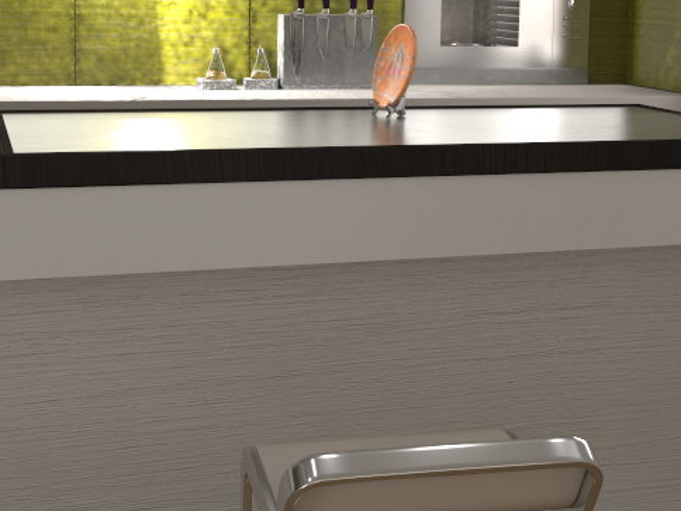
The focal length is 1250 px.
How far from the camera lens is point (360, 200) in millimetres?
2088

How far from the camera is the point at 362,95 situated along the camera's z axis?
3.58m

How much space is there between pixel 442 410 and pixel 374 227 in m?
0.50

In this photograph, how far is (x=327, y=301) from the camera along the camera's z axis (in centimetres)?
233

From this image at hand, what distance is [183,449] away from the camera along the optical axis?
2.31 meters

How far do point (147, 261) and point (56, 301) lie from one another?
265 mm

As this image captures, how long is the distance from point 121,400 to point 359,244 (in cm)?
52

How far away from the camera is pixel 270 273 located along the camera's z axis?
229cm

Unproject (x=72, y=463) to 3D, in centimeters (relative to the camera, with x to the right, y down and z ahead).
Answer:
(-47, 36, 226)

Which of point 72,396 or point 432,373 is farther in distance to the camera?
point 432,373

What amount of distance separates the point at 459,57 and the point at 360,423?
190cm

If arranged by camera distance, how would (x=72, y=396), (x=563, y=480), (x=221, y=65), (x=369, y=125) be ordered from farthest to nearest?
1. (x=221, y=65)
2. (x=369, y=125)
3. (x=72, y=396)
4. (x=563, y=480)

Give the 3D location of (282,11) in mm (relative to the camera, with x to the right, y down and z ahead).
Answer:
(-181, -751, 3818)

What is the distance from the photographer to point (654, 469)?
2.62m

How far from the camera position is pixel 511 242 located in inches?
86.0

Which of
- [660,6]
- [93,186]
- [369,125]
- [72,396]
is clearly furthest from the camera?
[660,6]

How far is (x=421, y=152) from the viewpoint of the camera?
2095mm

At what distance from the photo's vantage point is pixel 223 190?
202cm

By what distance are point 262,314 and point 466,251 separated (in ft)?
1.31

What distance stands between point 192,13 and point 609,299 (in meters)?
1.78

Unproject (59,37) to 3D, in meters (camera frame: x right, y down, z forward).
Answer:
(-0.82, -0.64, 3.65)

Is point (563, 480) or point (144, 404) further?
point (144, 404)

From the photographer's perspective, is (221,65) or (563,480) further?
(221,65)
